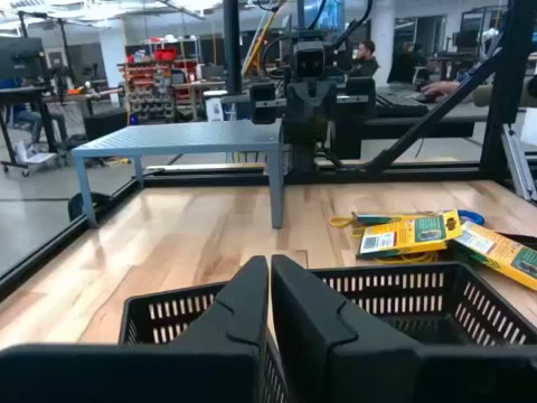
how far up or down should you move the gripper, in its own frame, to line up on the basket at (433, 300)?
14.8 centimetres down
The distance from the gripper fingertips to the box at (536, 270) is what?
41.4 centimetres
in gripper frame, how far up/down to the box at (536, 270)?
14.0 centimetres down
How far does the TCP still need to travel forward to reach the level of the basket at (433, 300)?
19.7 centimetres
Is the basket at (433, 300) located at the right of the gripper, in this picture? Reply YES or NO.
YES
